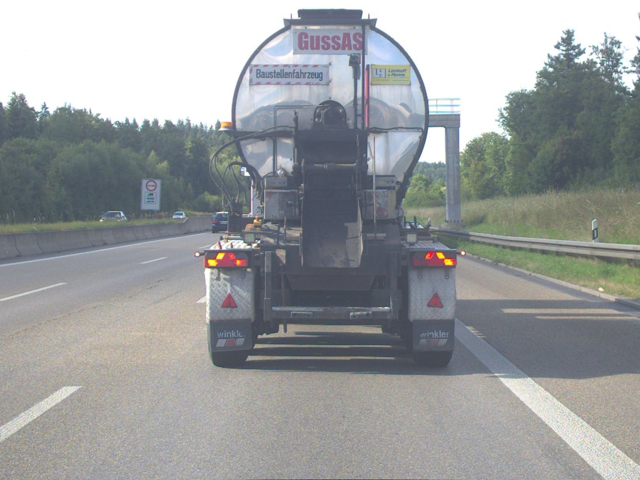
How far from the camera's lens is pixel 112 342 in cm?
1621

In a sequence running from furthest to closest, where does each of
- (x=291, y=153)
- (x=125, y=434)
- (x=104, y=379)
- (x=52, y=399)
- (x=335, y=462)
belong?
(x=291, y=153), (x=104, y=379), (x=52, y=399), (x=125, y=434), (x=335, y=462)

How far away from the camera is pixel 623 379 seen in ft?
41.7

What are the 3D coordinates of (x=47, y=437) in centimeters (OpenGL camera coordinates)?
(-186, -133, -936)

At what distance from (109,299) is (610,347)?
10.8 metres

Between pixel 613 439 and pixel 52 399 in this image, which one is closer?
pixel 613 439

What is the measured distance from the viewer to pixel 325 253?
13.1 m

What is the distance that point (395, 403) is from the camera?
11.2m

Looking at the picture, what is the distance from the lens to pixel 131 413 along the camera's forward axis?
408 inches

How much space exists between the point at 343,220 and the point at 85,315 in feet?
26.1

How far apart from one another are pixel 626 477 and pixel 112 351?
27.4ft

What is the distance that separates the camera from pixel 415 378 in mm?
12791

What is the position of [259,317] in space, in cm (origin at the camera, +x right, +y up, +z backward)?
(-57, -73, -1304)

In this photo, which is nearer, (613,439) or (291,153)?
(613,439)

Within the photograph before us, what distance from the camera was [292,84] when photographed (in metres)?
13.7

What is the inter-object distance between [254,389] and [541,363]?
3.55 metres

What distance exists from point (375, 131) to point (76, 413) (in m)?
4.60

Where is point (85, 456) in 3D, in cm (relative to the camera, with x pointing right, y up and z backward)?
(-147, -135, -860)

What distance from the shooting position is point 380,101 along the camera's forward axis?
44.5 ft

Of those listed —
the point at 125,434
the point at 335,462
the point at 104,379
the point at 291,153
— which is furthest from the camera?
the point at 291,153

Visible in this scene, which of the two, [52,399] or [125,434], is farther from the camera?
[52,399]

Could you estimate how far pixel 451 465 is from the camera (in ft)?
27.3

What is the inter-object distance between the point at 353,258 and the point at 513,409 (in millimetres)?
2650
